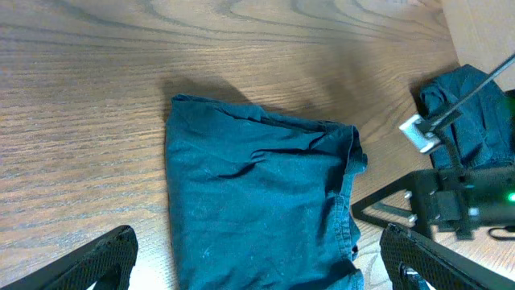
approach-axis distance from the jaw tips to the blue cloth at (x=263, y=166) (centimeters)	21.0
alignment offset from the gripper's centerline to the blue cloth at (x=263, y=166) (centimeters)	right 0.5, down 9.4
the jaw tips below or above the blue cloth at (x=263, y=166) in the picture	below
